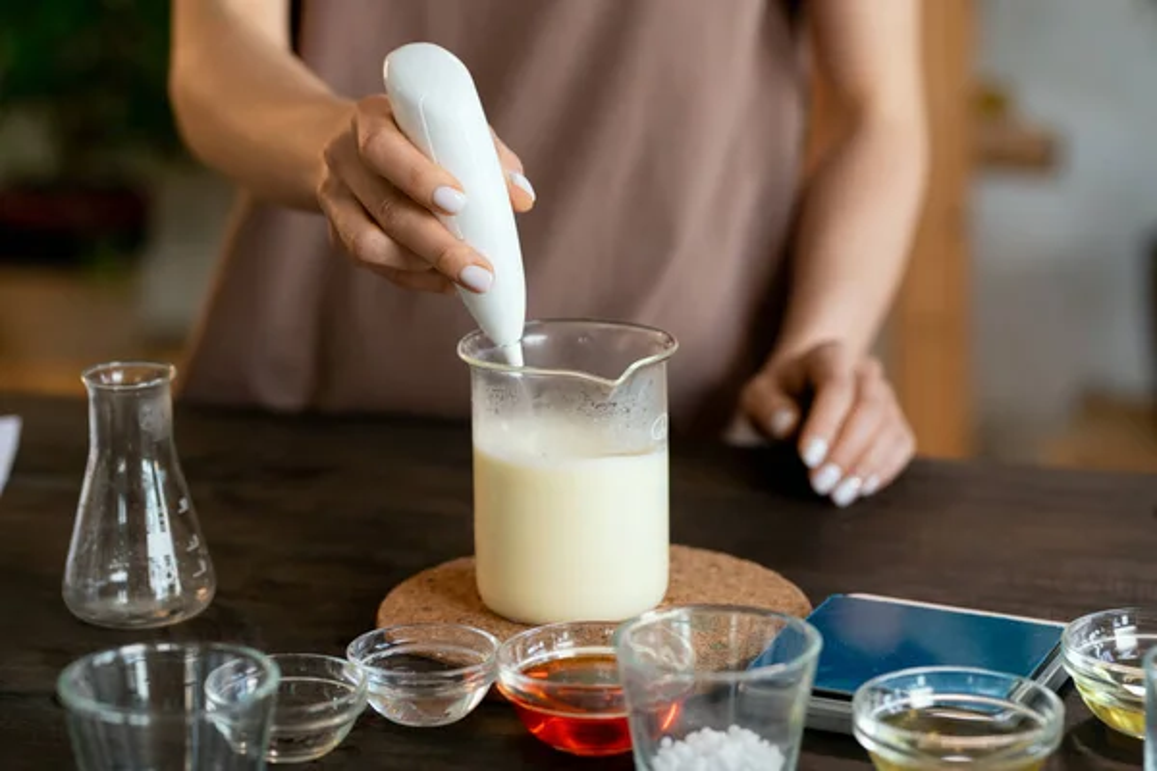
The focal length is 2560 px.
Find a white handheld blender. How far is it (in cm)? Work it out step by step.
Location: (479, 174)
Endpoints: (417, 43), (521, 363)
Apparent span = sqrt((521 - 417)^2 + (363 - 43)^2) = 336 px
Actual span ≈ 14.6 cm
Depth = focal length * actual span / apparent span = 2560 * 14.6 / 336 = 111.2 cm
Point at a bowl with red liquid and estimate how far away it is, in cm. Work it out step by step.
Location: (567, 687)
Endpoints: (525, 633), (618, 752)
Apparent span = sqrt((618 - 525)^2 + (752 - 633)^2) = 151 px
Actual span ≈ 6.0 cm
Depth = focal length * actual span / apparent span = 2560 * 6.0 / 151 = 101.7 cm
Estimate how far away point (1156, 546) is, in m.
1.27
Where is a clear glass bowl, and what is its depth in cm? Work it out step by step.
Location: (301, 704)
Endpoints: (207, 696), (365, 706)
Apparent span = sqrt((365 - 207)^2 + (706 - 696)^2) = 158 px
Actual span ≈ 6.3 cm
Depth = focal length * actual span / apparent span = 2560 * 6.3 / 158 = 102.1 cm
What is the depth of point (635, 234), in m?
1.56
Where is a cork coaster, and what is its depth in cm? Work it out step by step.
Location: (683, 588)
Endpoints: (378, 608), (803, 592)
Apparent span = sqrt((803 - 378)^2 + (608 - 592)^2) = 425 px
Actual span ≈ 19.7 cm
Depth = focal length * actual span / apparent span = 2560 * 19.7 / 425 = 118.7 cm
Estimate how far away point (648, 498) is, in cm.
114.2
